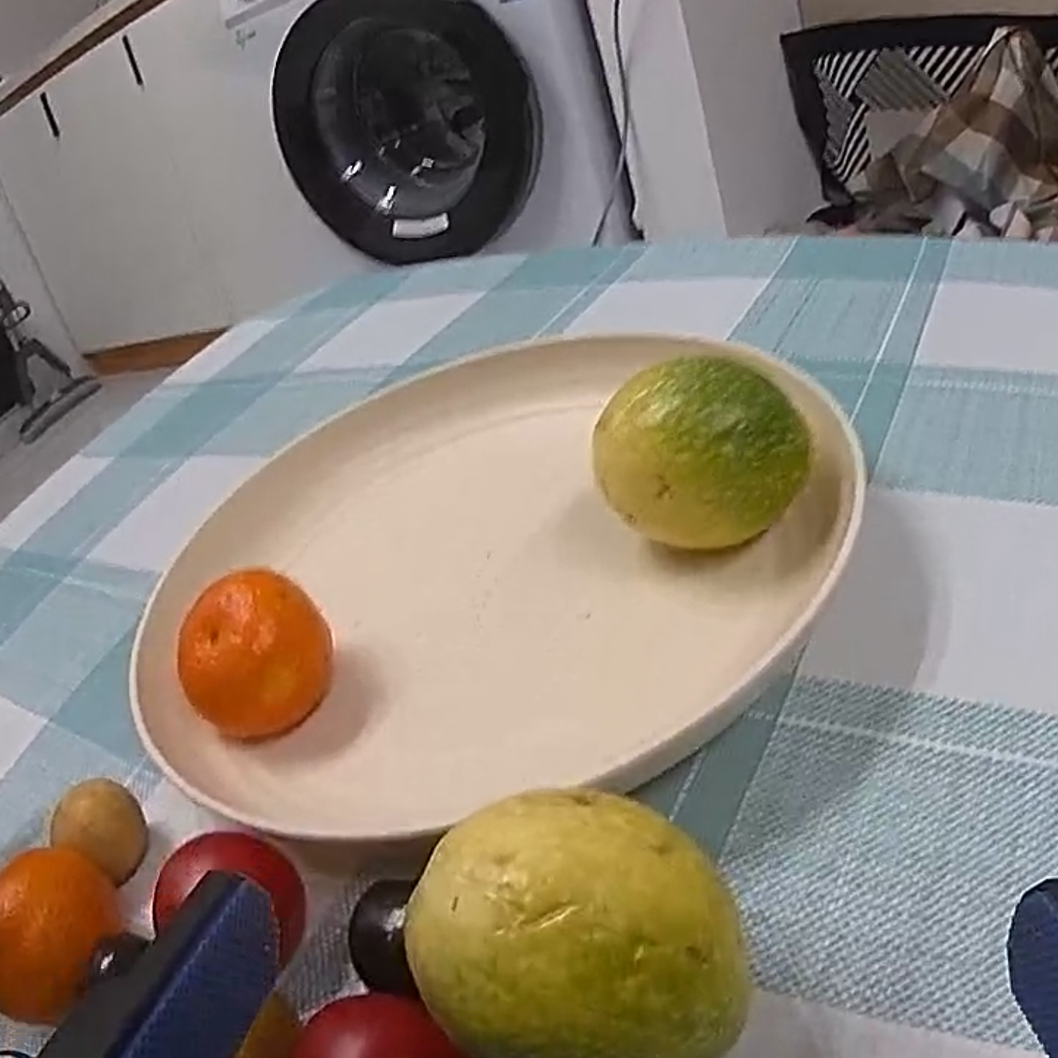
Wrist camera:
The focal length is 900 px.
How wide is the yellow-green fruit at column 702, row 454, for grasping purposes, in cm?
~4.9cm

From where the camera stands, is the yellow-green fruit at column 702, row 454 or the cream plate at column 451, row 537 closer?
the yellow-green fruit

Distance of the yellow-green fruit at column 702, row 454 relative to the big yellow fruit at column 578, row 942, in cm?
~11.9cm

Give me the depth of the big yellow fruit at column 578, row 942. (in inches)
~4.3in

